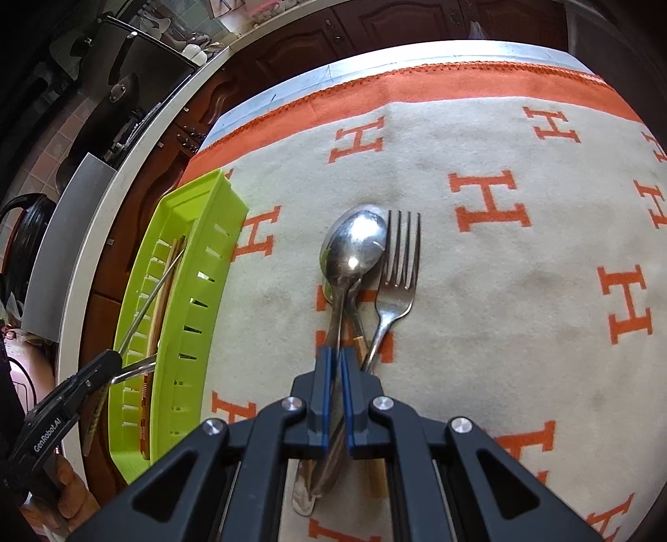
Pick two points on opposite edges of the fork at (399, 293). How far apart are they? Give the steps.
Actual size ≈ 2.0 cm
Edges: (377, 290), (414, 296)
Size in pixels = √((414 - 377)² + (296 - 290)²) = 37 px
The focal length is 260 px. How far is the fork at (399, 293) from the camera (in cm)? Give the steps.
Depth = focal length × actual size / size in pixels = 260 × 2.0 / 37 = 14.1 cm
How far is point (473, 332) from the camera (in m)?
0.111
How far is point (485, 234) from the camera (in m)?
0.122
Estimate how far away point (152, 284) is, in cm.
22.1
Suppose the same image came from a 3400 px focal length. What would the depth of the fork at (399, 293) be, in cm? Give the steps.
Depth = focal length × actual size / size in pixels = 3400 × 2.0 / 37 = 183.8 cm
